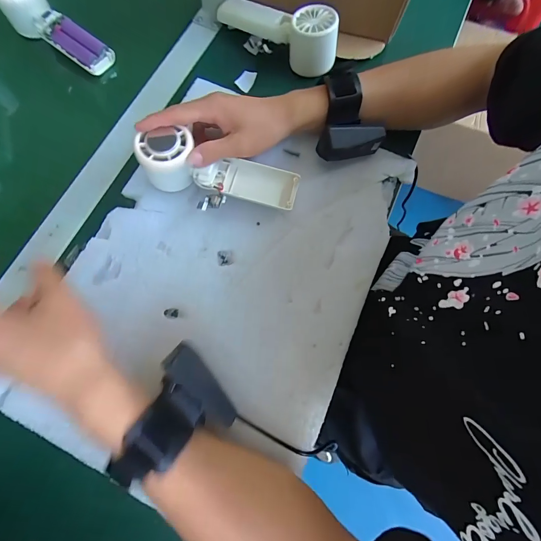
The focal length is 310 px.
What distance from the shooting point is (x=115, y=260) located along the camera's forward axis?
1.005 feet

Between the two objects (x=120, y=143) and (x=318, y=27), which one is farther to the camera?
(x=120, y=143)

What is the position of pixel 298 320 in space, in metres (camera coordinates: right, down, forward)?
(0.026, 0.048, 0.303)

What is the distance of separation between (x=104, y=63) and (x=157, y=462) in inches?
17.62

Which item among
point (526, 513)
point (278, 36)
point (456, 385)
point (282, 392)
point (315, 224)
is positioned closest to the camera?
point (526, 513)

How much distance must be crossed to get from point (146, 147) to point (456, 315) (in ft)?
1.01

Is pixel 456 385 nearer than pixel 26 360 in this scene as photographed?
No

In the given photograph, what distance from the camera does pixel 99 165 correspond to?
0.35 metres

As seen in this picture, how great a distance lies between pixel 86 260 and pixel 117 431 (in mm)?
179

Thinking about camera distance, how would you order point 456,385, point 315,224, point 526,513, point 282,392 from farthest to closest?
point 315,224, point 282,392, point 456,385, point 526,513

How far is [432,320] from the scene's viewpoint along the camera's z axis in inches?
10.52

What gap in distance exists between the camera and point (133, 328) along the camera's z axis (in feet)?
0.97

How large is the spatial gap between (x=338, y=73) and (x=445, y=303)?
24.0cm

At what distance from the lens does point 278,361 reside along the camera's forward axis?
0.976 ft

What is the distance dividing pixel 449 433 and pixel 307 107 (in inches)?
11.68

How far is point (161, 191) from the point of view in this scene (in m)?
0.32

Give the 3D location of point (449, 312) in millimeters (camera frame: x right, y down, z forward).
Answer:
(143, 33, 262)

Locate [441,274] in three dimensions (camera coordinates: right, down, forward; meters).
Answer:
(0.147, 0.002, 0.280)

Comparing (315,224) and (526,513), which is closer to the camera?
(526,513)

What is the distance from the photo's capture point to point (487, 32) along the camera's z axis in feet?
3.31

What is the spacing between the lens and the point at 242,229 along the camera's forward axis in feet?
1.07

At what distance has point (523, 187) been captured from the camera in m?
0.24

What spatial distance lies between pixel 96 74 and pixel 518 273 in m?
0.49
